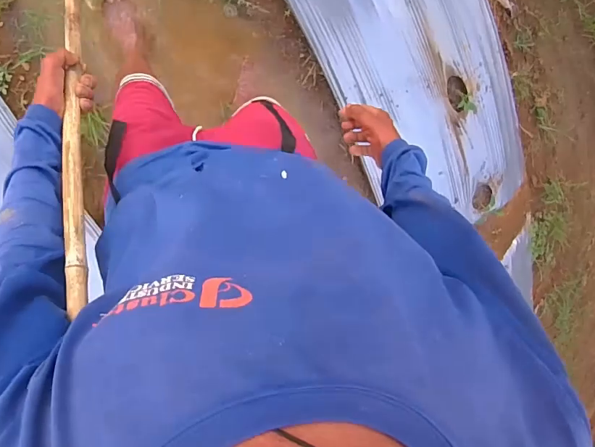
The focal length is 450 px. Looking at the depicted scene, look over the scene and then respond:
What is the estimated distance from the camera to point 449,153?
4.395 feet

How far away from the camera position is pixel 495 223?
1.634m

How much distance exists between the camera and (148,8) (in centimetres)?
102.9

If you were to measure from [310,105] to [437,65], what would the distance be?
408 mm

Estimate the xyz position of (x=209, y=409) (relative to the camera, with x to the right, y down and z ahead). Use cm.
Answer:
(-3.7, 9.2, 20.2)

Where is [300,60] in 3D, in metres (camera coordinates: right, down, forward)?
(0.022, -0.461, 1.225)

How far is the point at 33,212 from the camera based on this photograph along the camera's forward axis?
0.418m

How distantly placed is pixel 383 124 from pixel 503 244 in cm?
128.3

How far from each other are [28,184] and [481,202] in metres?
1.456

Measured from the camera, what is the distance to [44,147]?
464 mm

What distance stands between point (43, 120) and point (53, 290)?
220mm

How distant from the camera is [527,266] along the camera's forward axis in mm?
1829

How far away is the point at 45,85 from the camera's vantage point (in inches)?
18.54

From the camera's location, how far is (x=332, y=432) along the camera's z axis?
0.196 m

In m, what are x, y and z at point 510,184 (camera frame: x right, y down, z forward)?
(0.804, -0.100, 1.520)

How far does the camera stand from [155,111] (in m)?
0.699
